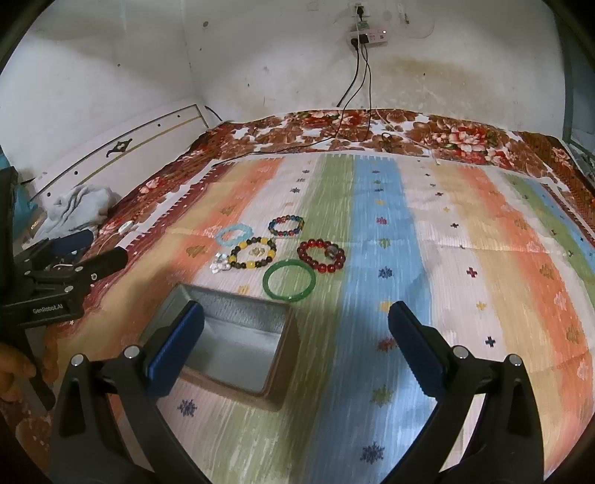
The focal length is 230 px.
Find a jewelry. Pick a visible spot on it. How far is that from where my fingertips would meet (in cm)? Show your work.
Where the fingertips would meet: at (299, 304), depth ≈ 12.9 cm
Jewelry: at (279, 264), depth ≈ 34.1 cm
Ahead = object depth - fingertip depth = 34.1 - 12.9 = 21.2 cm
Right of the fingertips ≈ -2.8 cm
Down from the fingertips ≈ -0.1 cm
Straight-line distance = √(ahead² + right² + down²) = √(21.2² + (-2.8)² + (-0.1)²) = 21.4 cm
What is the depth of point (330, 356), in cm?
22.0
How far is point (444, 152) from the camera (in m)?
0.653
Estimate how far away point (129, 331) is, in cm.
24.9
